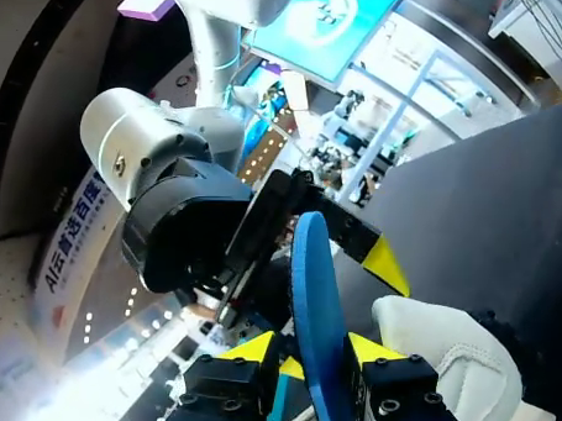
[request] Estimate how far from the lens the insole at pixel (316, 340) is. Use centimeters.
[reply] Roughly 8.9 cm
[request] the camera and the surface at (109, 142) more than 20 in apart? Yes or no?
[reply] No
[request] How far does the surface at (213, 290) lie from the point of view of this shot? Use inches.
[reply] Roughly 7.6 in
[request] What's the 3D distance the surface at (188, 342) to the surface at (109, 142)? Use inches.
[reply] Roughly 232.7 in
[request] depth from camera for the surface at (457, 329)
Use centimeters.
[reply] Roughly 8.5 cm
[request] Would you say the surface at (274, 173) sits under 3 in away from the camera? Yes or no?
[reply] No
